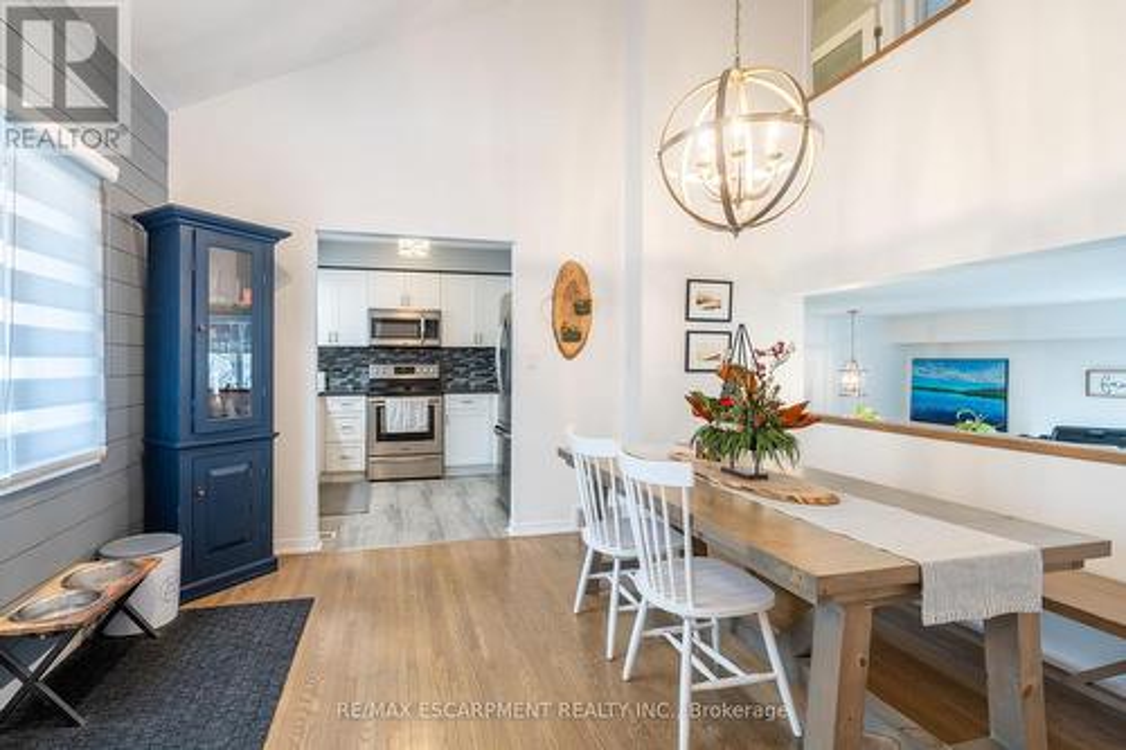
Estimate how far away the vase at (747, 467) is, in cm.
243.7
